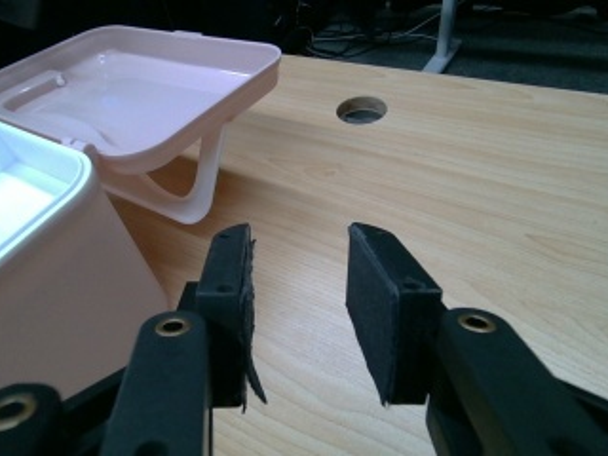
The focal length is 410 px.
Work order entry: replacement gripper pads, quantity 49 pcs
Q: distance between the point at (447, 422) and the curved handle seen at (198, 206)? Use a full sentence.
Measured point to point, the point at (447, 422) and the curved handle seen at (198, 206) are 264 millimeters apart.
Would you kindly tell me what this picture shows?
The picture shows two black gripper fingers over a light wood-grain tabletop, with a pale pink container with its lid open on the left and a round hole in the table further back.
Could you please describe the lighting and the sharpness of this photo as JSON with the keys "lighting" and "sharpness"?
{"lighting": "moderate on the foreground, with a dark background", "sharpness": "slightly soft and grainy"}
Tell me how far into the scene the point at (280, 44) sits, measured from the camera. Use a full sentence.
Looking through the camera, the point at (280, 44) is about 1753 millimeters away.
depth from camera for the point at (71, 192)
Use a full sentence.
The distance from the camera to the point at (71, 192) is 183 millimeters.
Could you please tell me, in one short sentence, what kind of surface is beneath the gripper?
It is a light brown tabletop with a wood-grain finish.
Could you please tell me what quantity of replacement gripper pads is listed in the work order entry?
The listed quantity is 49 pcs.
